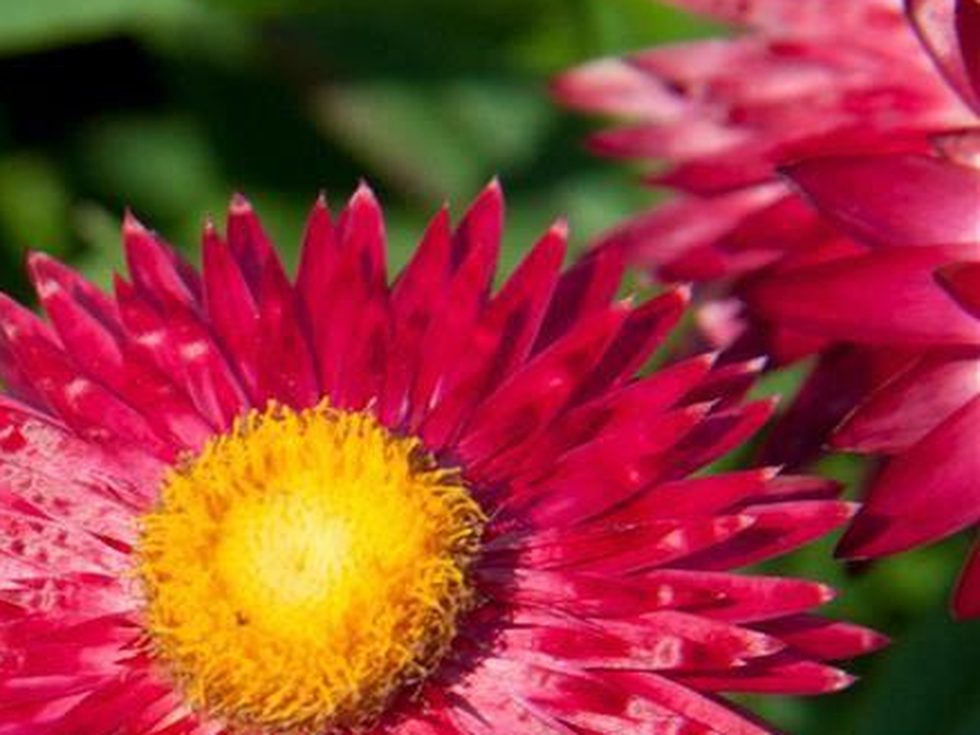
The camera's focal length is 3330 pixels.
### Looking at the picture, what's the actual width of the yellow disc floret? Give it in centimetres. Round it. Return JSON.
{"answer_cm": 2}

